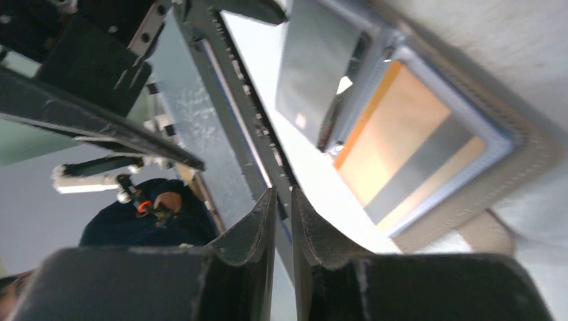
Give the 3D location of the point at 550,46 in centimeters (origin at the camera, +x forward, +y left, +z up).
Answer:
(9.2, -8.5, 3.7)

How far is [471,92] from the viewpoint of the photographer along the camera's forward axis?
0.356ft

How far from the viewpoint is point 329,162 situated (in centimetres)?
21.9

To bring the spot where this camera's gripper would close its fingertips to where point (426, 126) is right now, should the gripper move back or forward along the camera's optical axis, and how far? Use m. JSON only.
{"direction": "back", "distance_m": 0.025}

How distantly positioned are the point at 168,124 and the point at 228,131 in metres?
0.44

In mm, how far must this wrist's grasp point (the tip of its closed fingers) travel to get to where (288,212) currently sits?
172

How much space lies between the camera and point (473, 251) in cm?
14.2

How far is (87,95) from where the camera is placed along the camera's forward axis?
15.9cm

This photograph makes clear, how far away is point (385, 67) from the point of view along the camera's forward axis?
131 millimetres

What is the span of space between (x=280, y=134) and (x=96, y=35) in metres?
0.16

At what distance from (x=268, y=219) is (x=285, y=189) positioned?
7.93 inches

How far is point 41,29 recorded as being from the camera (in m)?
0.14

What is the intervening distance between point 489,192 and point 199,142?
513mm

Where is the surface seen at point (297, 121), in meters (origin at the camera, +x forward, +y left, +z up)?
(0.202, -0.007, 0.027)

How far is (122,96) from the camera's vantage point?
17.4 centimetres

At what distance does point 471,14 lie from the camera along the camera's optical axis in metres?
0.11

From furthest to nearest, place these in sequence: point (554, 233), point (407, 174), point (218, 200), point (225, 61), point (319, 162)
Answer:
1. point (218, 200)
2. point (225, 61)
3. point (319, 162)
4. point (407, 174)
5. point (554, 233)

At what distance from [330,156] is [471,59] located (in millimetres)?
96

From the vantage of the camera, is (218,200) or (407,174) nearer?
(407,174)

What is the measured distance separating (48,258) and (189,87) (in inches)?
18.80

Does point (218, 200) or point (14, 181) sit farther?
point (14, 181)

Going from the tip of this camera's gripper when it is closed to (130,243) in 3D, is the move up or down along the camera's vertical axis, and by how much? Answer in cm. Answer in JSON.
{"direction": "down", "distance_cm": 24.0}

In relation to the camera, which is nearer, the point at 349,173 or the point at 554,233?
the point at 554,233

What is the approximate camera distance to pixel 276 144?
0.29m

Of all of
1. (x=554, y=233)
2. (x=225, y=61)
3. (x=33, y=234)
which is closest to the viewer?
(x=554, y=233)

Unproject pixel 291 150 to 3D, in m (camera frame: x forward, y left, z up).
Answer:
(0.265, -0.004, 0.009)

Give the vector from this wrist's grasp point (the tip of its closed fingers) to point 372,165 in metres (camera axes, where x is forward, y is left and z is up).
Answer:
(0.012, -0.049, 0.014)
